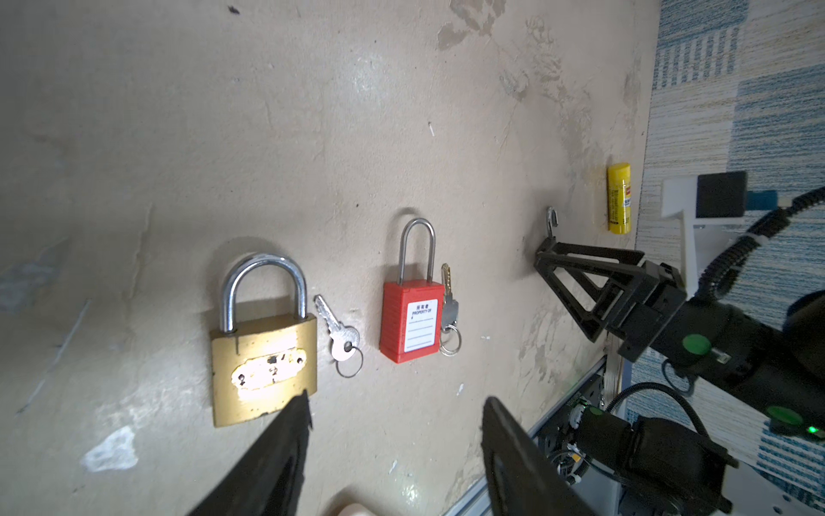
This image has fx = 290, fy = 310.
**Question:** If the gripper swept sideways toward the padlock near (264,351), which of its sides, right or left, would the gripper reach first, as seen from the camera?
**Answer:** Right

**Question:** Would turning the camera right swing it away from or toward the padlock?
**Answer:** Away from

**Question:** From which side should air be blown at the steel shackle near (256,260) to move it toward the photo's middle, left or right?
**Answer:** Left

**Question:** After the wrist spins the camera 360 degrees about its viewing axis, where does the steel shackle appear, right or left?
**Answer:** Left

